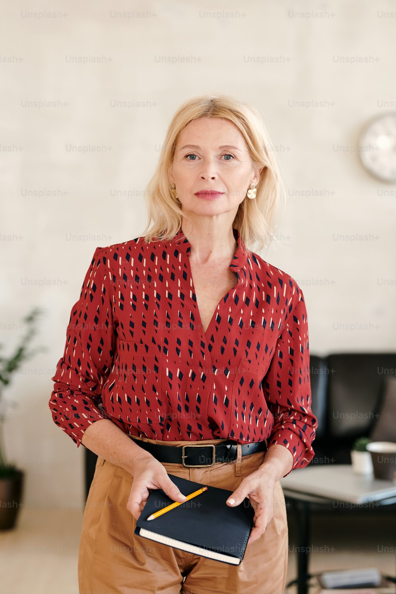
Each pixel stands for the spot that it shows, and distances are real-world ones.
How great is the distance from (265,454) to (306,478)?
1359mm

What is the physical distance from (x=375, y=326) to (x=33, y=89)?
267 centimetres

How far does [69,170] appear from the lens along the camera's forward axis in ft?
12.2

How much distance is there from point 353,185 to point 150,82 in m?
1.46

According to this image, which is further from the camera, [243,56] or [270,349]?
[243,56]

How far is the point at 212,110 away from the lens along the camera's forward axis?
1.21 meters

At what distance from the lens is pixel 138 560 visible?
3.58ft

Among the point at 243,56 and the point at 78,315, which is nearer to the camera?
the point at 78,315

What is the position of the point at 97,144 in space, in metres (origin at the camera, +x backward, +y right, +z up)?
(-3.74, -0.64, 0.97)

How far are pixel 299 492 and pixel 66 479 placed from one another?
6.34ft

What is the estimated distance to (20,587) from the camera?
2.71m

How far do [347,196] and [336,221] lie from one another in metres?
0.18

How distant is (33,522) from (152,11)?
10.7 ft

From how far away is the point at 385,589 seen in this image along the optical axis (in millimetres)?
2090

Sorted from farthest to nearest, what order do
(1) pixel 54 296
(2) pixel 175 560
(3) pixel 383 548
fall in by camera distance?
(1) pixel 54 296
(3) pixel 383 548
(2) pixel 175 560

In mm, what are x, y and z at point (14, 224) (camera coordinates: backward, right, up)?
(-3730, -1160, 460)

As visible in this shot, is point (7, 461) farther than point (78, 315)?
Yes

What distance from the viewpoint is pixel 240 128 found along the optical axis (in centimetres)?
121

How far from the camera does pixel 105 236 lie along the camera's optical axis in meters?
3.76

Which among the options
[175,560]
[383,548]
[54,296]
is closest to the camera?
[175,560]

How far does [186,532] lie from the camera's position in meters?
0.98

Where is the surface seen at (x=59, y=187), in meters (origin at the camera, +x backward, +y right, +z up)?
(-3.73, -0.88, 0.70)

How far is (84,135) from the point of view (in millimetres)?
3734
